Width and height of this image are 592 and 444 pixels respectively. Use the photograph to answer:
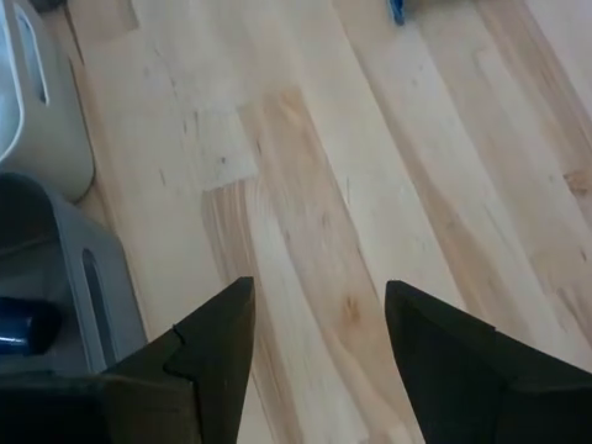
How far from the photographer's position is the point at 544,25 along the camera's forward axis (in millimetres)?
273

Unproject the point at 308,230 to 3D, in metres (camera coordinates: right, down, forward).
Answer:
(0.008, 0.005, 0.246)

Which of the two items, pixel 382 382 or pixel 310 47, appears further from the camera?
pixel 310 47

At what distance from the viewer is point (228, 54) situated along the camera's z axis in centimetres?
27.0

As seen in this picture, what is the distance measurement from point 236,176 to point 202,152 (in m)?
0.028

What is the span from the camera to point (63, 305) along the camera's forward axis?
0.234m

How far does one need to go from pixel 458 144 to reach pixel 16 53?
0.811 ft

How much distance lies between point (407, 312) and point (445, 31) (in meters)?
0.246

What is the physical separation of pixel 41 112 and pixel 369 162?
183 mm

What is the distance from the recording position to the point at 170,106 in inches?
10.33

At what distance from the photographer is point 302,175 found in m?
0.253

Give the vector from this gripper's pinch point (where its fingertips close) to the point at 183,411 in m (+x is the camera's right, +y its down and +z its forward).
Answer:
(-0.022, 0.005, -0.057)

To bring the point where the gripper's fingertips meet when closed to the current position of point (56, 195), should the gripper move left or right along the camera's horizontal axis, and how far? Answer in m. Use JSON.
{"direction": "left", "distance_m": 0.112}

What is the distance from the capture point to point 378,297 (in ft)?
0.782

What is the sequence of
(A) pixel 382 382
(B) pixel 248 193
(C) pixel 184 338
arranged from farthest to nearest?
(B) pixel 248 193 > (A) pixel 382 382 > (C) pixel 184 338

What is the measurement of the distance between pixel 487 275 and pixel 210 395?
21.8 cm

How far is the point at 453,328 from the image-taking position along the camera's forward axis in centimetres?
7.6

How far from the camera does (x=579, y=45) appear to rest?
0.270 meters

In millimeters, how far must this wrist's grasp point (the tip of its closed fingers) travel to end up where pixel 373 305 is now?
137

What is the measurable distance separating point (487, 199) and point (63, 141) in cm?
24.9

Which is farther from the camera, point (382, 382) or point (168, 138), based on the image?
point (168, 138)

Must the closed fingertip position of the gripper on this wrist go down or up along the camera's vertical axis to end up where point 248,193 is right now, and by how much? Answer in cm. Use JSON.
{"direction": "up", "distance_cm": 3.8}

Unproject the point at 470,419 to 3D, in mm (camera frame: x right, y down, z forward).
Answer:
(29, 33, 68)

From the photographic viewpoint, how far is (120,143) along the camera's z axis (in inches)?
10.14

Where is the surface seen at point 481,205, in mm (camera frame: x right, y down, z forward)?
(114, -10, 249)

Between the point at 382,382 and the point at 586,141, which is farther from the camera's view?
the point at 586,141

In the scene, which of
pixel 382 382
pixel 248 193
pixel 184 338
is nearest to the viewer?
pixel 184 338
